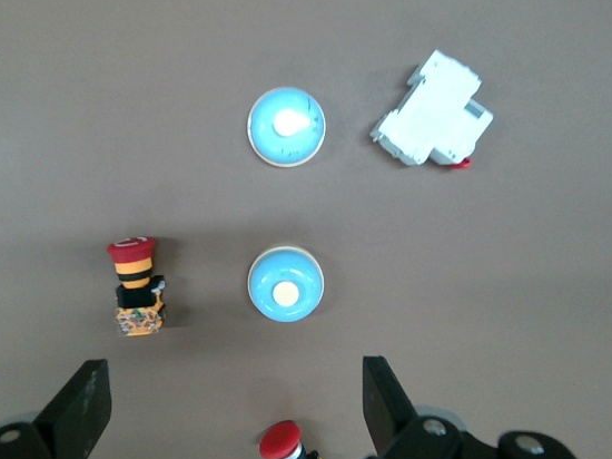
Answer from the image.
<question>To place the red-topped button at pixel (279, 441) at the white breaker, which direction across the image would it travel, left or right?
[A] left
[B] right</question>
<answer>[B] right</answer>
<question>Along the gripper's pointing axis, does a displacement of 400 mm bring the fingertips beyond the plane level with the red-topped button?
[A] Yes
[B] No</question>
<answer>[A] Yes</answer>
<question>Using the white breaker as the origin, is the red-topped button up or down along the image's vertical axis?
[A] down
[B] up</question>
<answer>[A] down</answer>
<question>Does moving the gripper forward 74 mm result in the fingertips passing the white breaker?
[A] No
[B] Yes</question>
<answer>[A] No</answer>
